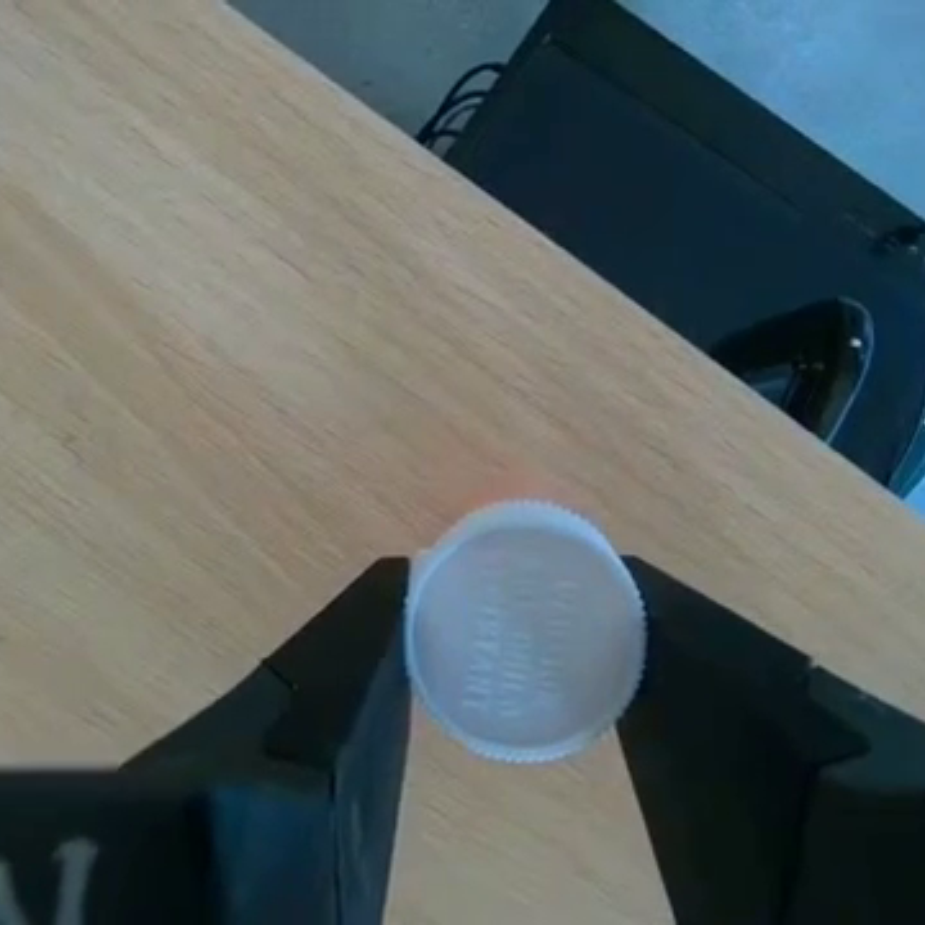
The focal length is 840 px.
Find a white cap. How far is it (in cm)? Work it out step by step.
Location: (525, 602)
Endpoints: (525, 502), (525, 761)
Size in pixels = 761 - 502 = 259 px
True size ≈ 2.8 cm
Depth = focal length × true size / size in pixels = 840 × 2.8 / 259 = 9.1 cm
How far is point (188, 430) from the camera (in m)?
0.15
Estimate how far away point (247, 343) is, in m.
0.15
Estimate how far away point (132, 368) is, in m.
0.15
